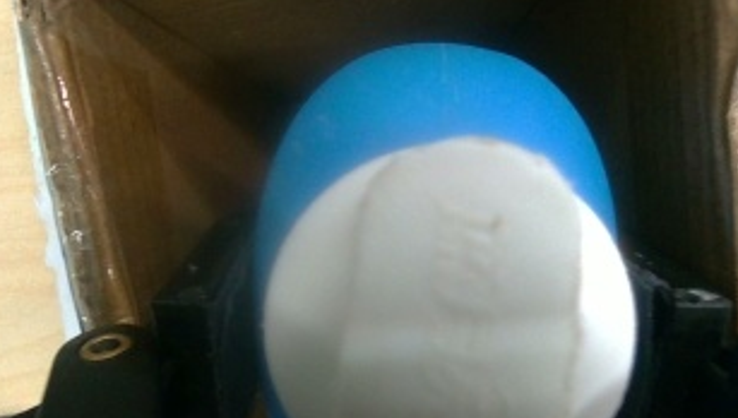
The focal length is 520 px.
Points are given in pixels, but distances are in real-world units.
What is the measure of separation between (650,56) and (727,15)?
0.02 metres

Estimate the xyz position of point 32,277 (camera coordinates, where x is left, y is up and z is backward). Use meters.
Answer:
(0.180, -0.037, -0.275)

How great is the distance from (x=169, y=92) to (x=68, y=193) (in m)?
0.03

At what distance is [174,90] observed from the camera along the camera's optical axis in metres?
0.10

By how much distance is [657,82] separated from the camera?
9.1 cm

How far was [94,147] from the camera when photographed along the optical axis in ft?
0.28

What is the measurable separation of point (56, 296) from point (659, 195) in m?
0.29

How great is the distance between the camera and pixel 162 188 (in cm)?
9.0

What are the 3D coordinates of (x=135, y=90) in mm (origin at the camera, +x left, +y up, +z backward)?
(44, 22, -99)

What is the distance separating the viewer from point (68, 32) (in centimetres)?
7.9

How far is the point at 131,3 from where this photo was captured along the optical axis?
86 mm

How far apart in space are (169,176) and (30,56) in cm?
2.7

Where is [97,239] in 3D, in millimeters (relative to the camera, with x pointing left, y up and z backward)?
(43, -5, -81)

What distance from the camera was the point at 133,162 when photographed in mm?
97

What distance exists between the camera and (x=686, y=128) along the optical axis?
0.09 metres

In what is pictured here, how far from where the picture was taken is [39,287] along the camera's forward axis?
0.901ft

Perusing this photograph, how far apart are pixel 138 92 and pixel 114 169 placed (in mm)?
18
